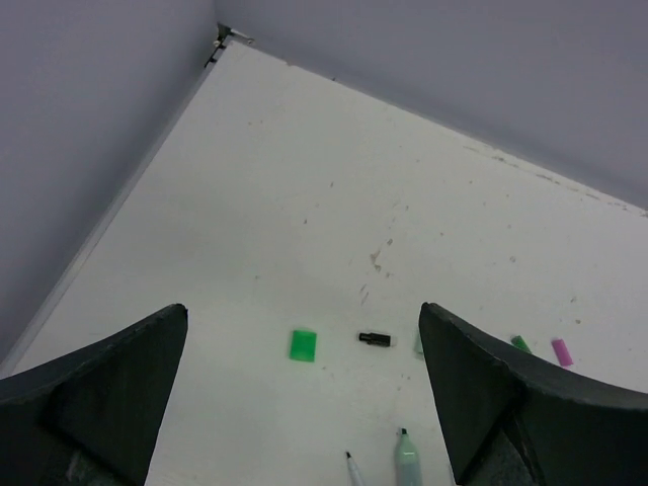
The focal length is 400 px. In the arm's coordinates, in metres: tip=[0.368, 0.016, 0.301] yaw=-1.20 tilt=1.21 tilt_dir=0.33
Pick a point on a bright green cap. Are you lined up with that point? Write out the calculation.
Bright green cap: pixel (303, 345)
Spot straight below the gripper: (285, 367)
Error right in the image ≈ 0.018 m
Error up in the image ≈ 0.022 m
Image right, in the arm's axes = (cos(yaw), sin(yaw)) = (cos(-1.20), sin(-1.20)) = (0.362, -0.932)
Image up, in the arm's axes = (-sin(yaw), cos(yaw)) = (0.932, 0.362)
Move = error right × image right + error up × image up = 0.018 × (0.362, -0.932) + 0.022 × (0.932, 0.362) = (0.027, -0.009) m
Target = tip + move = (0.368, 0.016) + (0.027, -0.009) = (0.395, 0.007) m
Distance to move = √(0.027² + (-0.009)²) = 0.028 m
Lined up (within 0.02 m)? 0.028 ≥ 0.02, so no
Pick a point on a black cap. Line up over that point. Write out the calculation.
Black cap: pixel (374, 338)
Spot straight below the gripper: (285, 367)
Error right in the image ≈ 0.096 m
Error up in the image ≈ 0.030 m
Image right, in the arm's axes = (cos(yaw), sin(yaw)) = (cos(-1.20), sin(-1.20)) = (0.362, -0.932)
Image up, in the arm's axes = (-sin(yaw), cos(yaw)) = (0.932, 0.362)
Move = error right × image right + error up × image up = 0.096 × (0.362, -0.932) + 0.030 × (0.932, 0.362) = (0.063, -0.079) m
Target = tip + move = (0.368, 0.016) + (0.063, -0.079) = (0.431, -0.063) m
Distance to move = √(0.063² + (-0.079)²) = 0.101 m
Lined up already (within 0.02 m)? 0.101 ≥ 0.02, so no
